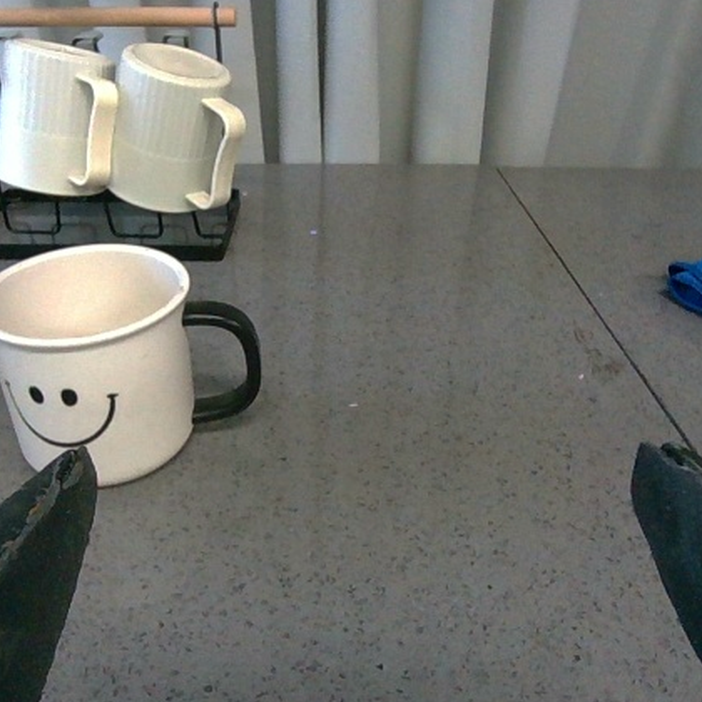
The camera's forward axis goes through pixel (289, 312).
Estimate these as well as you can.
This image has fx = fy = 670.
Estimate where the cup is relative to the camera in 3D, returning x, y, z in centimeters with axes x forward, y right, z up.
(26.3, -7.9, -1.9)

